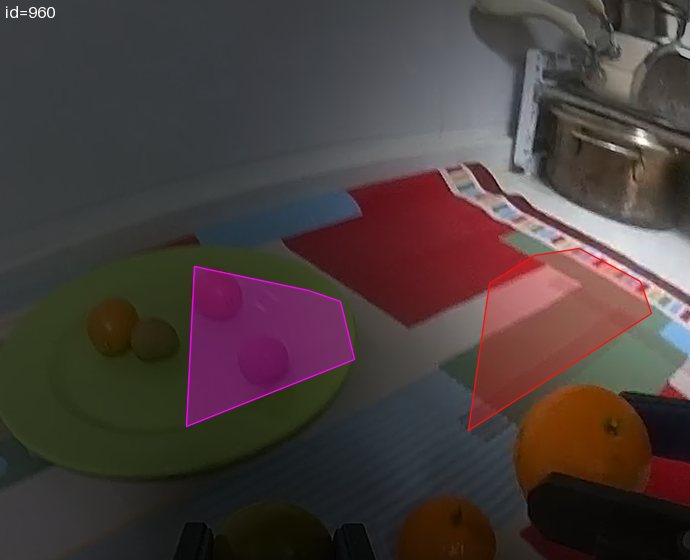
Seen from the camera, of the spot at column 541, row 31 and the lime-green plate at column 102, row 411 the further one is the spot at column 541, row 31.
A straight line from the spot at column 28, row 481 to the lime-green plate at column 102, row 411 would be 5.7 centimetres long.
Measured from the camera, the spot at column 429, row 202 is 53.3 centimetres away.
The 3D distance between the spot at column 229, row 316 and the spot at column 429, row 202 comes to 27.0 centimetres.
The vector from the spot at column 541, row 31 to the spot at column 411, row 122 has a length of 26.5 centimetres.
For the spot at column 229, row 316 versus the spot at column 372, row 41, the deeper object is the spot at column 372, row 41.
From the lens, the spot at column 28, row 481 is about 22.3 centimetres away.
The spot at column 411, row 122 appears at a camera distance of 55.9 centimetres.
